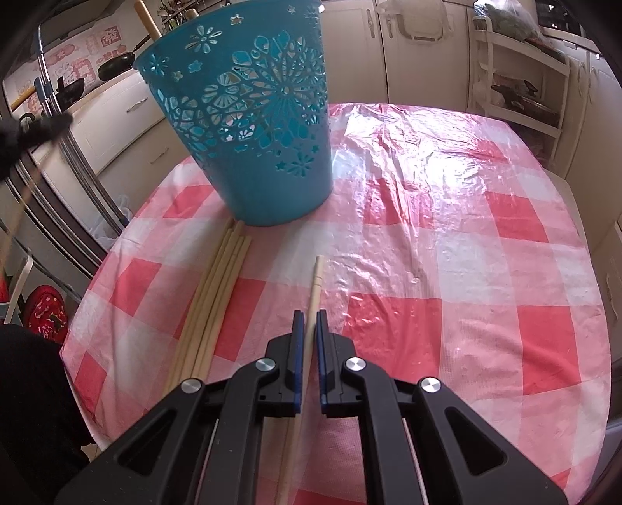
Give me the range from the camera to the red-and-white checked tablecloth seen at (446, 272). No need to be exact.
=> ~13 cm
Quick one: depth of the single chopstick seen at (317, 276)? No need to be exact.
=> ~15 cm
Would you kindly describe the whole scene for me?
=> A table covered with a shiny red-and-white checked cloth stands in a kitchen. On it are a teal container with flower-shaped cut-outs and some thin wooden sticks, with a black gripper in the foreground. Pale cupboards and a white shelf rack can be seen behind.
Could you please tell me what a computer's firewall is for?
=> A firewall monitors network traffic and blocks connections that are not allowed.
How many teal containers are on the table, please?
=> There is one teal container.
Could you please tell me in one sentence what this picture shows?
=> A black gripper reaches over a kitchen table with a checked cloth, where thin wooden sticks lie near a teal container.
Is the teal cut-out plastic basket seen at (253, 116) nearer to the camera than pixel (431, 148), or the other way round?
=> The teal cut-out plastic basket seen at (253, 116)
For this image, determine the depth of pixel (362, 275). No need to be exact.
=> ~14 cm
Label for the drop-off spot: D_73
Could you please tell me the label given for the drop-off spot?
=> It is D_73.
